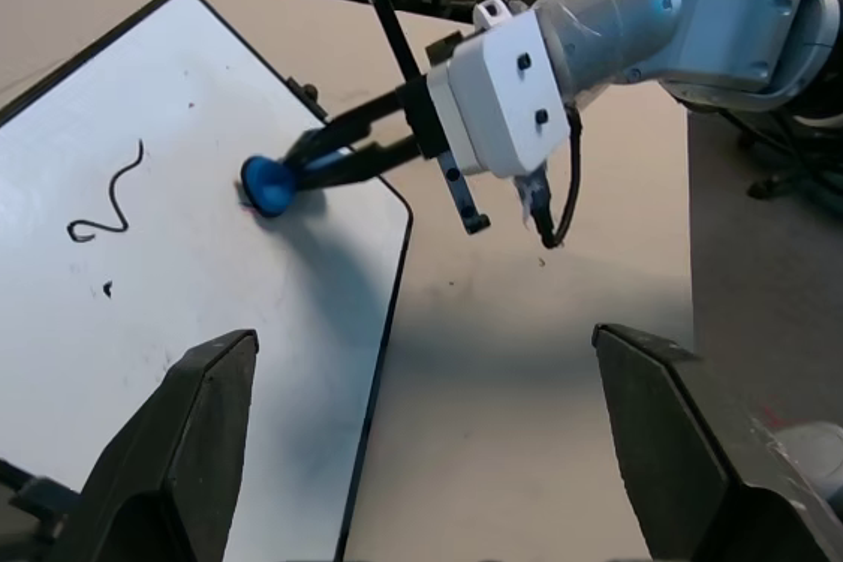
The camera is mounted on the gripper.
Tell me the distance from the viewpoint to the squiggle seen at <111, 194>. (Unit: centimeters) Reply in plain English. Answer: The squiggle seen at <111, 194> sits 10.7 centimeters from the camera.
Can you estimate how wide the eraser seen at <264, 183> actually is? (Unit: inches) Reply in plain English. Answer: The real-world width of the eraser seen at <264, 183> is close to 0.5 inches.
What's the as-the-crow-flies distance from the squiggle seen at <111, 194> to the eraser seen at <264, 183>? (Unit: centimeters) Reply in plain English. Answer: As the crow flies, the squiggle seen at <111, 194> to the eraser seen at <264, 183> is 3.7 centimeters.
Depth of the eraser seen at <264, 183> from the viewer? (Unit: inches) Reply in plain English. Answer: The estimated depth of the eraser seen at <264, 183> from the camera is 5.4 inches.
